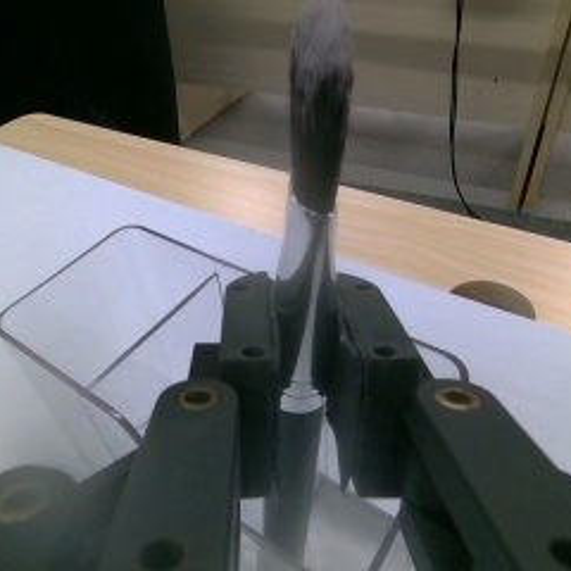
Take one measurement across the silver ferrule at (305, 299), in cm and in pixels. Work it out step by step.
Actual span ≈ 3.5 cm
Opposite edges: (303, 207), (308, 410)
Span in the image = √((308 − 303)² + (410 − 207)²) = 203 px
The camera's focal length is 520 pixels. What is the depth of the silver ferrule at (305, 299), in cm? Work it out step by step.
Distance from the camera = focal length × actual span / span in the image = 520 × 3.5 / 203 = 9.0 cm
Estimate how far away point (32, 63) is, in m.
0.964
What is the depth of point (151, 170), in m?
0.472
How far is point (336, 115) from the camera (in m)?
0.072
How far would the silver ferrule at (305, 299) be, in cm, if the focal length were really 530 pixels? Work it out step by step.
Distance from the camera = focal length × actual span / span in the image = 530 × 3.5 / 203 = 9.1 cm
